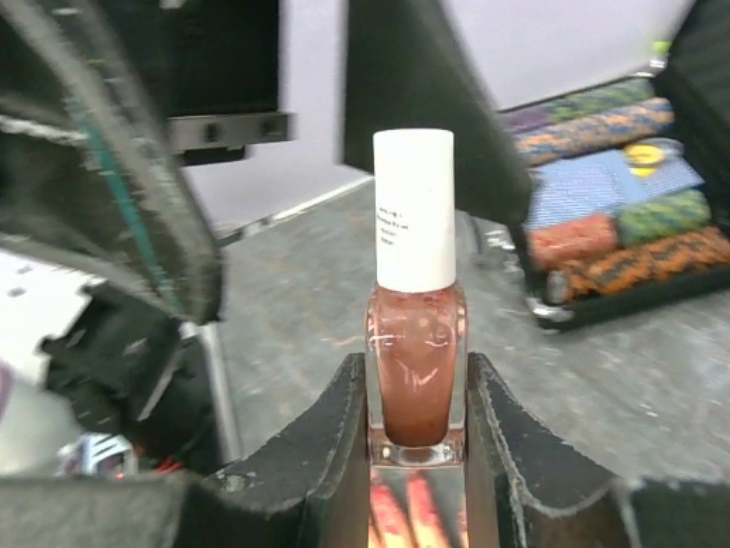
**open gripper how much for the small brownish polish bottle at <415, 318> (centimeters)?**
approximately 1.8 centimeters

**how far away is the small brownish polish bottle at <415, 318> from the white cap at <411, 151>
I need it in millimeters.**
approximately 31 millimeters

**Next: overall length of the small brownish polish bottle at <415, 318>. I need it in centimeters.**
approximately 6.6 centimeters

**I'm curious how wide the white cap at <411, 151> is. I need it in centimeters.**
approximately 1.5 centimeters

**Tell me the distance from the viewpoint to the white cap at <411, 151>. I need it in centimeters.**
approximately 11.2 centimeters

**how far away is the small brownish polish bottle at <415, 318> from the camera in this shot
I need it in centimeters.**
approximately 11.7 centimeters

